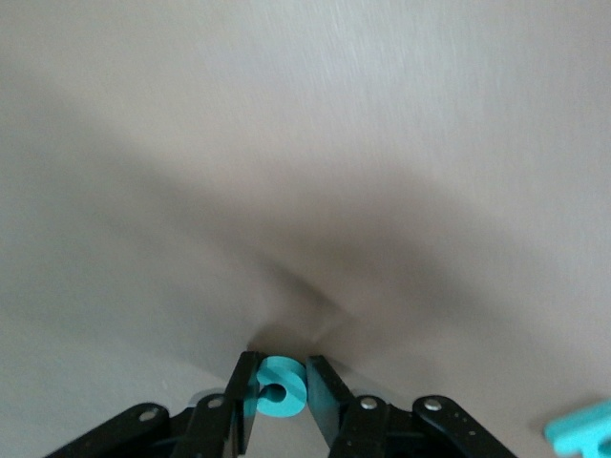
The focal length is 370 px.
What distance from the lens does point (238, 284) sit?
14.8cm

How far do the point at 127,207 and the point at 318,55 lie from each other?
0.092 meters

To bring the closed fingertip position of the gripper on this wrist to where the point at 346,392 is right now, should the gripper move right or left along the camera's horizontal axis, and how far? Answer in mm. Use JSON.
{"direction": "right", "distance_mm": 23}

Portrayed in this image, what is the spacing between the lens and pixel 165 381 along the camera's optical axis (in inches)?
6.48

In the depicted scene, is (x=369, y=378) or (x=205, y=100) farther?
(x=369, y=378)

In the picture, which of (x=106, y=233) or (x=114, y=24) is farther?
(x=106, y=233)

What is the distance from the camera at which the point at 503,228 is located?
13.1 cm

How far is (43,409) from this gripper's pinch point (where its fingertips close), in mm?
121

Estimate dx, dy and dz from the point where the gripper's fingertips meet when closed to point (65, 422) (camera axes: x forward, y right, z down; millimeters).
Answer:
(14, -108, 30)

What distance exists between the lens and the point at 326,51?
0.123 meters

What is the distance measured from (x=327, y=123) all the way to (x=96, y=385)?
0.156 m

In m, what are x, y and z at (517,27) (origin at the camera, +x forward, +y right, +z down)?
(0.115, 0.066, -0.065)

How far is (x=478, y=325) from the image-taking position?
141 millimetres

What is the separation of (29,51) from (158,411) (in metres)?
0.136

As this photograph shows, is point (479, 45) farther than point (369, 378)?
No

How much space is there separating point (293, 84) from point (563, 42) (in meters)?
0.086

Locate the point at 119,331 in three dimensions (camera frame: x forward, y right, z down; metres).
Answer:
(0.161, -0.083, 0.043)

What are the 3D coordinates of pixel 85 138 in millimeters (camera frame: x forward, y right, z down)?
(140, -85, -36)

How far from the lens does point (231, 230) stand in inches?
5.62

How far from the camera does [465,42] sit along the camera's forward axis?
0.118 meters

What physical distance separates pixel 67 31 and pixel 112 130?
0.119ft

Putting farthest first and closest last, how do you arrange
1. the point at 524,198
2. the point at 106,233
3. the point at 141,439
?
the point at 106,233, the point at 524,198, the point at 141,439

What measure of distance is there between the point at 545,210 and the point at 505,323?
4.5 cm

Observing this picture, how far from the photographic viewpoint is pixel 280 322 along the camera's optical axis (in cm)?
15.0

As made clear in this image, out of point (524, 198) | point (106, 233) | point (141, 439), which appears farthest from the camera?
point (106, 233)

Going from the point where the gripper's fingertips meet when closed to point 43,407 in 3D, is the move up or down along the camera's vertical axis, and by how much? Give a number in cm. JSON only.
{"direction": "down", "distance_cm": 2.2}

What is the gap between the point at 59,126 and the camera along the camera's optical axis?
0.461 feet
